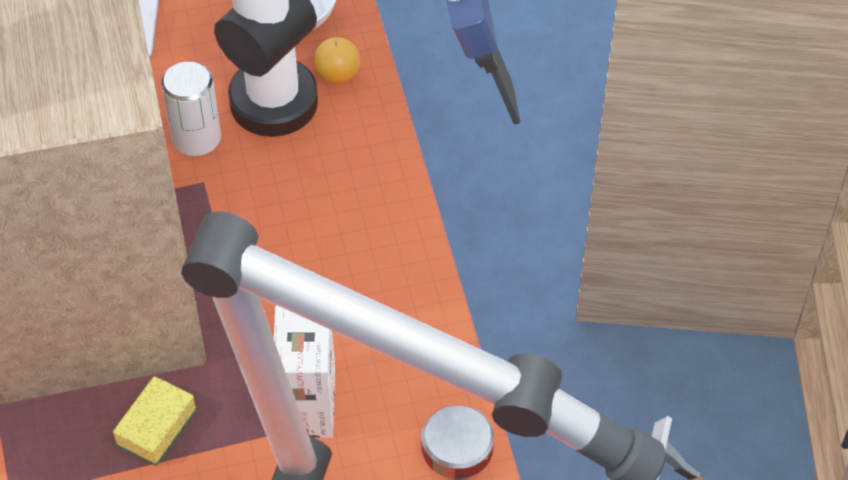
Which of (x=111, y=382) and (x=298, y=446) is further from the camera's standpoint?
(x=111, y=382)

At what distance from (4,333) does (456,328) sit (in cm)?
54.8

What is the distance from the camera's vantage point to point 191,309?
2.049m

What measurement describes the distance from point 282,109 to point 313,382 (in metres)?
0.490

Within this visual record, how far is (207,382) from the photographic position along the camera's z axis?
2.135 meters

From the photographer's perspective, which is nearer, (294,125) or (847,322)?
(294,125)

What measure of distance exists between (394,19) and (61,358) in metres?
1.549

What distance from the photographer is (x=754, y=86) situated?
250.9 cm

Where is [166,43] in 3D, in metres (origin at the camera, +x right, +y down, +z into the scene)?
(-0.359, -0.274, 2.454)

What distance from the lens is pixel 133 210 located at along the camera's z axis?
1876mm

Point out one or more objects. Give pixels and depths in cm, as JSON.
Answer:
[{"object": "can", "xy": [191, 108], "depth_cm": 225.4}]

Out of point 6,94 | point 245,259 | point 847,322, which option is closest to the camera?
point 245,259

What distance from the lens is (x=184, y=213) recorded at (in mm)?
2283

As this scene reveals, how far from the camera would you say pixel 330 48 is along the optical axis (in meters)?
2.373

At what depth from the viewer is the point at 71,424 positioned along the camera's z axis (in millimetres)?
2101

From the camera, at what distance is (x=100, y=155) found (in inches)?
70.53

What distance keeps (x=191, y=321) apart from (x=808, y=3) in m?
0.939

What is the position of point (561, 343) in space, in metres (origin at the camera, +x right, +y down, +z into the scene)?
(0.236, 0.178, 3.023)
